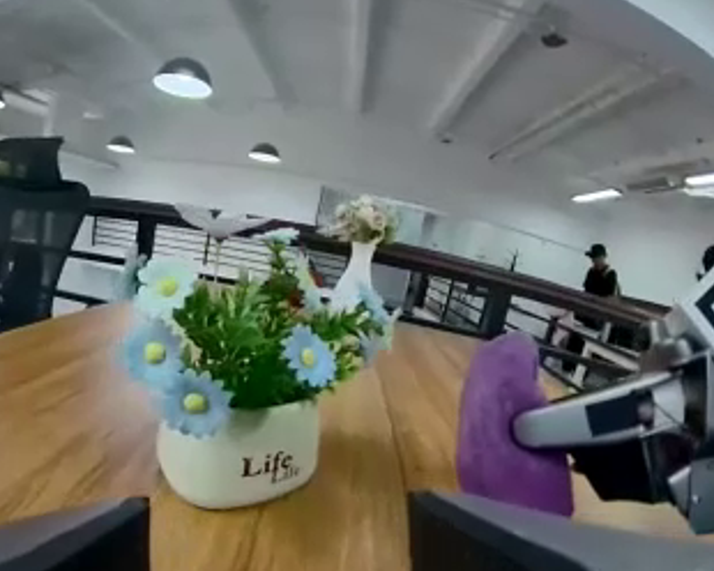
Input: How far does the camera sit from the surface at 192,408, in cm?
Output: 14.3
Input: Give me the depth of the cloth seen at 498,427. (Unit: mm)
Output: 213
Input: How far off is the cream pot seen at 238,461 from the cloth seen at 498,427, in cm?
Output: 16.9
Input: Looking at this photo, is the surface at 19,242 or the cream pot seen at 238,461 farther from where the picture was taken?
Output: surface at 19,242
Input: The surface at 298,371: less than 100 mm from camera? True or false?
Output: False
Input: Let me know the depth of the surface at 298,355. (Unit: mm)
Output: 179
